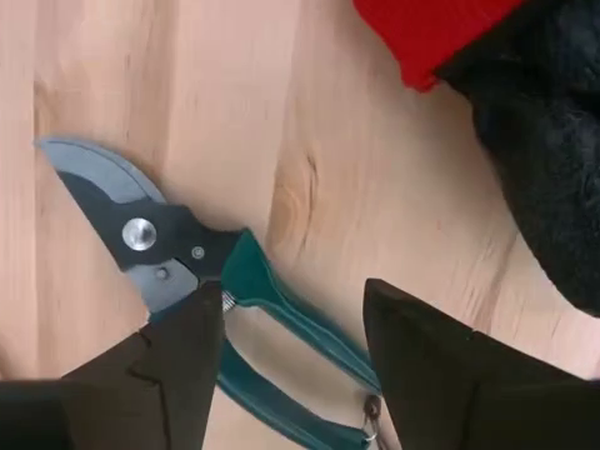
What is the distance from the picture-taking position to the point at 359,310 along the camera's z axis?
0.164 meters

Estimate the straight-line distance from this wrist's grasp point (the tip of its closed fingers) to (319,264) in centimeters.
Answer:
5.0

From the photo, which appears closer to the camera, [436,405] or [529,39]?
[436,405]

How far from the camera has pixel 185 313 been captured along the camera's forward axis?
0.079 m

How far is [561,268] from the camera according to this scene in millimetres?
125

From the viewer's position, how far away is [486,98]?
4.17 inches

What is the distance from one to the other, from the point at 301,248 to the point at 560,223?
0.081 m

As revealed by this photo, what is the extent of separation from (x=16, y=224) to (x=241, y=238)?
9.1cm

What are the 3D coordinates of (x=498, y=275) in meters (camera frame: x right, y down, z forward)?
(0.075, 0.019, 0.163)

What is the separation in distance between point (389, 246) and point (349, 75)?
0.064m

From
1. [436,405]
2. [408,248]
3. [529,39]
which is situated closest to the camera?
[436,405]

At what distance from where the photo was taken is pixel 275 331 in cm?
16.4

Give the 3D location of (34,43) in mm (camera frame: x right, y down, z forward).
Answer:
(-94, -64, 133)

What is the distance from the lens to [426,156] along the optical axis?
0.492 feet

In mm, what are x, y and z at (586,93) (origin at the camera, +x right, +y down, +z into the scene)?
(67, -31, 103)

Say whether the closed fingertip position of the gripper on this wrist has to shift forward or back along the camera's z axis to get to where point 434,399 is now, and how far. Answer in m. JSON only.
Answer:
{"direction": "back", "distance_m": 0.034}

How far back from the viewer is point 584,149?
4.26 inches

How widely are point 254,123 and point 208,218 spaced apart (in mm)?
39

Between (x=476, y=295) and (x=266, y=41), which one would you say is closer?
(x=266, y=41)

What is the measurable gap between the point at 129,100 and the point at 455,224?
0.418 ft

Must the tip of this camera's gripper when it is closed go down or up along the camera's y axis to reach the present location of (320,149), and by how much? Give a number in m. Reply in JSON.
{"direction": "up", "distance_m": 0.047}

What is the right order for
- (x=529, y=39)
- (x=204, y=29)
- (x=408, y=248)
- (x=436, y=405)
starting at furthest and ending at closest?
(x=408, y=248), (x=204, y=29), (x=529, y=39), (x=436, y=405)

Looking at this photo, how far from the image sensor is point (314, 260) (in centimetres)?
15.8

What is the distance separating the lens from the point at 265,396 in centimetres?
14.9

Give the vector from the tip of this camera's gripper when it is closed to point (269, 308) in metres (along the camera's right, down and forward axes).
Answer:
(-0.010, 0.011, 0.039)

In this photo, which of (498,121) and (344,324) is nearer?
(498,121)

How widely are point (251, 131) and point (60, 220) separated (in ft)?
0.270
